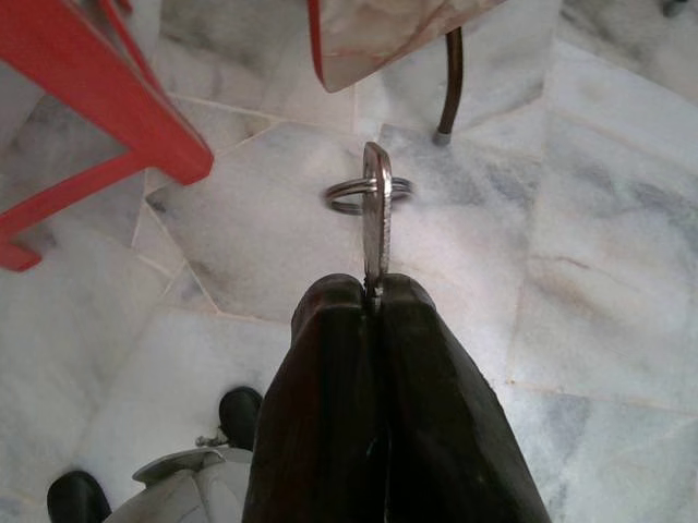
### How far away from the viewer does the point at (x=106, y=328) sit? Measure in millimeters. Leave out the unit.
622

### Where along the depth axis is the point at (x=494, y=265), counting from the camera? Measure in millimeters. Leave out the unit.
681

### I need the actual distance from the point at (x=53, y=397) to the point at (x=558, y=240), not the on-screen one. Measure in millimeters. Leave out the unit.
795

### What's the camera's distance to the point at (x=558, y=240)? Measure in millimeters. Leave out the unit.
697

### The point at (x=53, y=397) — depth? Measure in millimeters. Leave out the unit.
615

### Let me know whether the point at (x=247, y=69) is farther from the camera than 400 mm.
Yes.

